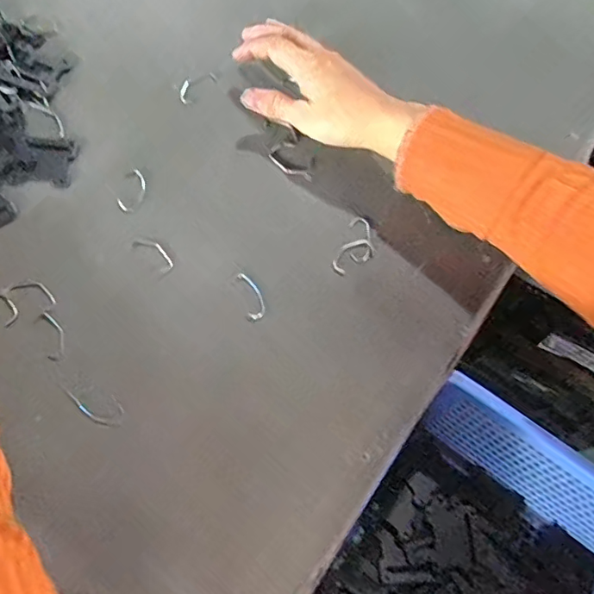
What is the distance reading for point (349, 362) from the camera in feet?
1.219

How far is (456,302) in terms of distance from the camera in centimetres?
39.7

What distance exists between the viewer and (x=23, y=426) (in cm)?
32.6

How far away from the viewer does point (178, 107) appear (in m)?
0.439

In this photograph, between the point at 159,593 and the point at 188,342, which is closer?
the point at 159,593

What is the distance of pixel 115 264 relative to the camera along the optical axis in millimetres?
373

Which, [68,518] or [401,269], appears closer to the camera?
[68,518]

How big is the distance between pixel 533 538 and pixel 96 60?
1.867 feet

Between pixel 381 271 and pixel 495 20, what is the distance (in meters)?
0.356

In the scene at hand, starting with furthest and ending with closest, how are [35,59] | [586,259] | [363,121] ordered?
[35,59] → [363,121] → [586,259]

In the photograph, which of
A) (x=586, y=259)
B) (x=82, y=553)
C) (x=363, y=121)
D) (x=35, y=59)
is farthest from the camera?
(x=35, y=59)

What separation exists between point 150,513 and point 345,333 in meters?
0.181

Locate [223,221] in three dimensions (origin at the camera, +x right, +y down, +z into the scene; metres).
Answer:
(-0.059, -0.059, 0.400)

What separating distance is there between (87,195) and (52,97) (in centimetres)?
10.5

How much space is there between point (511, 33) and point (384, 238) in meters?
0.325

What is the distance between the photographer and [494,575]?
436 mm

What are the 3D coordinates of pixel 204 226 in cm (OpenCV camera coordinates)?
(-7.4, -5.6, 39.6)

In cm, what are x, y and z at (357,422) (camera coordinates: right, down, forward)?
(4.1, 8.7, 35.7)

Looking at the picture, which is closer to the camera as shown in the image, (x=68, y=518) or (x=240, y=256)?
(x=68, y=518)

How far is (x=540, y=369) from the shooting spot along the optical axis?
59.0 centimetres

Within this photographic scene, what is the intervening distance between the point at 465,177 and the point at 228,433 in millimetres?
235

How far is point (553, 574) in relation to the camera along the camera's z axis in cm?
44.4

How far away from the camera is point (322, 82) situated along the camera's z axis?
38.2 centimetres
